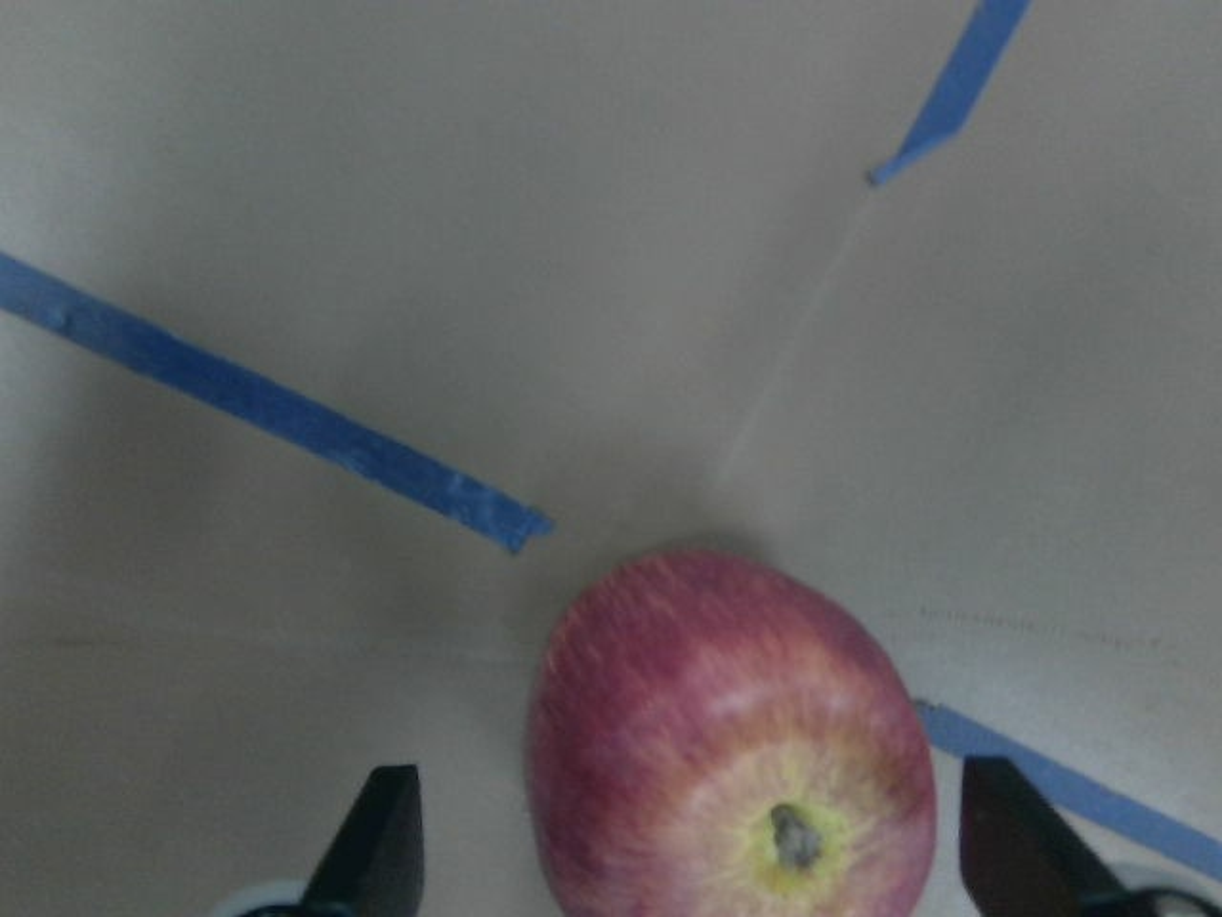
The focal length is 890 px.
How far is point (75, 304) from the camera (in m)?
0.172
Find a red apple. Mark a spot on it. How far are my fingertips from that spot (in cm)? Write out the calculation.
Where the fingertips would meet: pixel (684, 779), depth ≈ 16.0 cm
Red apple: pixel (728, 755), depth ≈ 13.7 cm
Forward = object depth − fingertip depth = 13.7 − 16.0 = -2.3 cm
Right of the fingertips ≈ 0.5 cm
Down from the fingertips ≈ -1.2 cm
Total distance = √(forward² + right² + down²) = √((-2.3)² + 0.5² + (-1.2)²) = 2.6 cm
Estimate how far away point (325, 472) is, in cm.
18.4
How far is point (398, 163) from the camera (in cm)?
17.5
